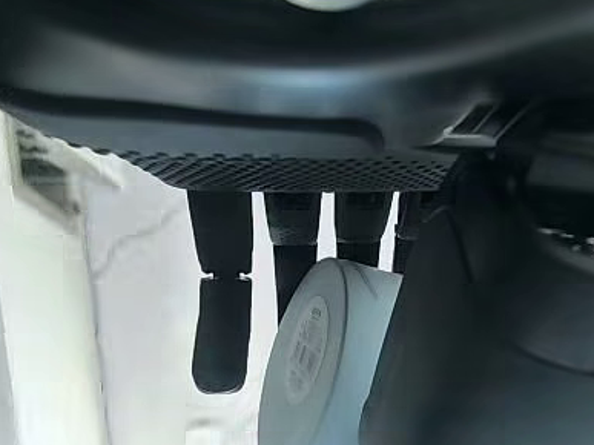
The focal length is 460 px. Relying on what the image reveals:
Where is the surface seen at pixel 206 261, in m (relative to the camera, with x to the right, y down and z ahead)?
(-0.030, 0.014, 0.160)

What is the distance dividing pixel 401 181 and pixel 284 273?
6.3 centimetres

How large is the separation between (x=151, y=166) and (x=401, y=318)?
2.44 inches

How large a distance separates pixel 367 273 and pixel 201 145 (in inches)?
2.43

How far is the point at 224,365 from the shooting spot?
0.151 m

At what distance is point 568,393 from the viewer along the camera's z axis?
46 mm

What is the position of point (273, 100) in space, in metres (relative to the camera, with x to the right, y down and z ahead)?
(-0.002, -0.013, 0.054)

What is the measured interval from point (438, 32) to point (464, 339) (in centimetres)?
3.2

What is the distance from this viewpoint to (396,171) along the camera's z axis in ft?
0.353

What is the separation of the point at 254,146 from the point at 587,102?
3.9 cm

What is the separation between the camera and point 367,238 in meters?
0.150

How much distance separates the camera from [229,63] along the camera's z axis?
50 mm

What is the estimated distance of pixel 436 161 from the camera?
100mm

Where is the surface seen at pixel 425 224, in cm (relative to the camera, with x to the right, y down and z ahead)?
(1.7, 0.0, 6.1)

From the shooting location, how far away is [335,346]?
9.8 centimetres

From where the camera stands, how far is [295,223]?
0.152 meters

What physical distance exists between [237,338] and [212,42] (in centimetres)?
12.0

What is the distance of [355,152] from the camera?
65 millimetres
